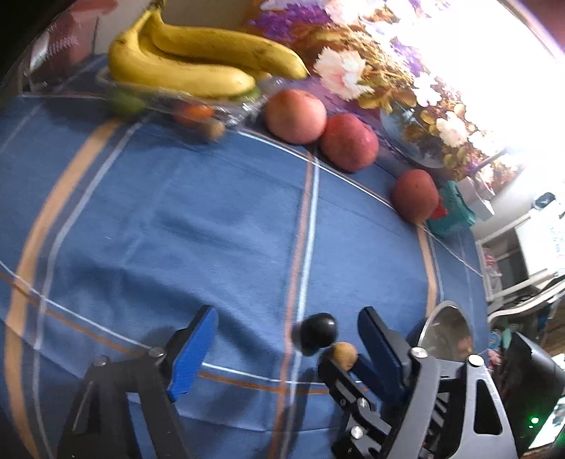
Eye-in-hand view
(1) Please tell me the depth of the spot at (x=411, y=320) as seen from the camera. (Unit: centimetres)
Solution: 21.9
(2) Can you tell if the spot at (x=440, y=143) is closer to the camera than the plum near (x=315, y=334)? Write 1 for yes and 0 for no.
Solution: 0
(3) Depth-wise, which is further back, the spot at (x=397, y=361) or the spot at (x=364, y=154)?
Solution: spot at (x=364, y=154)
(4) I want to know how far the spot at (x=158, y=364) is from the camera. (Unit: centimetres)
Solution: 6.3
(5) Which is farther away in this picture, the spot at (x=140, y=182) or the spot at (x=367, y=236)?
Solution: spot at (x=367, y=236)
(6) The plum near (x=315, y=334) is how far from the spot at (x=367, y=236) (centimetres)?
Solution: 13.3
